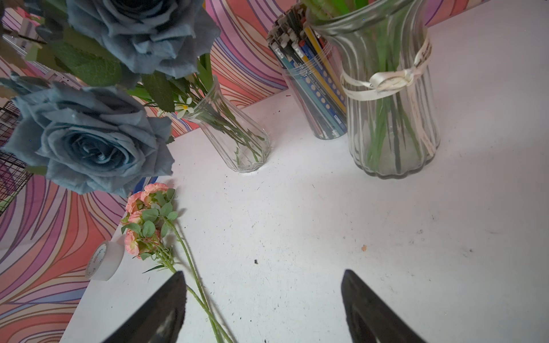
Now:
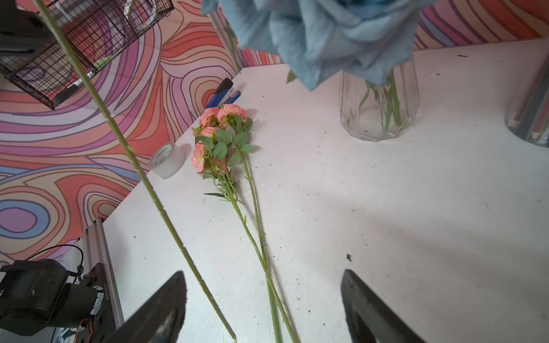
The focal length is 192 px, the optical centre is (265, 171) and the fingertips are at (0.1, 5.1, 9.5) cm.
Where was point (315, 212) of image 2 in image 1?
[231, 241]
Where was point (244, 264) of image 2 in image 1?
[192, 314]
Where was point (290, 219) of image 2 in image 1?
[216, 255]
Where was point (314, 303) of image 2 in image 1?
[242, 310]
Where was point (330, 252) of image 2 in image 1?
[245, 265]
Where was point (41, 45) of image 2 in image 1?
out of view
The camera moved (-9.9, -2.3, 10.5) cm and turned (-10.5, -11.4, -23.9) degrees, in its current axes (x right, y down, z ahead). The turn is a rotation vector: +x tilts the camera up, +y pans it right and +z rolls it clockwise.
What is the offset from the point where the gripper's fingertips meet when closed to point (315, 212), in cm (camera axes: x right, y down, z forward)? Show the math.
Same point in image 1: (231, 241)
Lens distortion: small
Corrected for the turn = (231, 241) rotated by (10.5, 11.4, 23.9) degrees = (253, 192)
Disparity in x = 253 - 315 = -62 px
Pixels from centre = 253 - 265 = -12 px
Depth = (focal length * move right - pixels from centre * move ahead) / disparity = (192 * (-9.9) - (-12) * 10.5) / (-62) = (-1900.8 - (-126)) / (-62) = -1774.8 / (-62) = 28.6 cm
Right of the camera ~ 7.5 cm
Down from the camera ~ 5.8 cm
From the fingertips = (right, down, depth) - fingertips = (7.5, 5.8, 28.6) - (0.1, 5.1, 9.5) = (7.4, 0.7, 19.1) cm
If I closed now, would that point be between the fingertips? no
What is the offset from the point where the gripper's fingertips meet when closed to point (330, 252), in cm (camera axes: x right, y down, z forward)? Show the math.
Same point in image 1: (245, 265)
Lens distortion: small
Corrected for the turn = (245, 265) rotated by (10.5, 11.4, 23.9) degrees = (256, 217)
Disparity in x = 256 - 330 = -74 px
Pixels from centre = 256 - 265 = -9 px
Depth = (focal length * move right - pixels from centre * move ahead) / disparity = (192 * (-9.9) - (-9) * 10.5) / (-74) = (-1900.8 - (-94.5)) / (-74) = -1806.3 / (-74) = 24.4 cm
Right of the camera ~ 8.3 cm
Down from the camera ~ 9.7 cm
From the fingertips = (right, down, depth) - fingertips = (8.3, 9.7, 24.4) - (0.1, 5.1, 9.5) = (8.2, 4.6, 14.9) cm
If I closed now, would that point be between the fingertips? no
